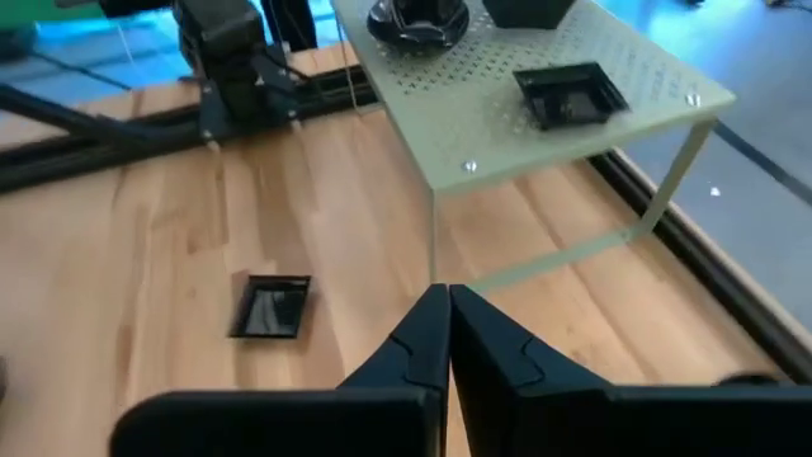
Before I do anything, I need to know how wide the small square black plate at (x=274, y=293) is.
2.4 inches
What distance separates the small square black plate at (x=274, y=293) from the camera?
15.0 inches
